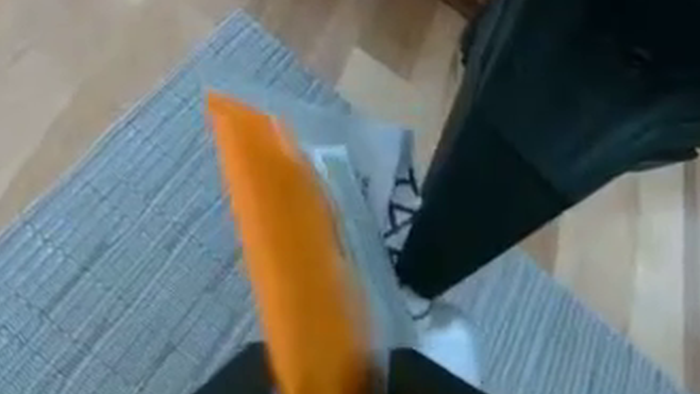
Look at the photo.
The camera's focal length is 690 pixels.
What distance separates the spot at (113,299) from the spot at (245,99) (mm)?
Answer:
Best guess: 103 millimeters.
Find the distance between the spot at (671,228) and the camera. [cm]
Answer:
About 40 centimeters.
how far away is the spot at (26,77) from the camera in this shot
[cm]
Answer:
It's about 23 centimeters away.
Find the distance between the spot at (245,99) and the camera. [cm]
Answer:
Roughly 28 centimeters.
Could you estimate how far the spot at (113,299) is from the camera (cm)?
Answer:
Roughly 21 centimeters.
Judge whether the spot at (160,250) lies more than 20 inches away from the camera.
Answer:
no
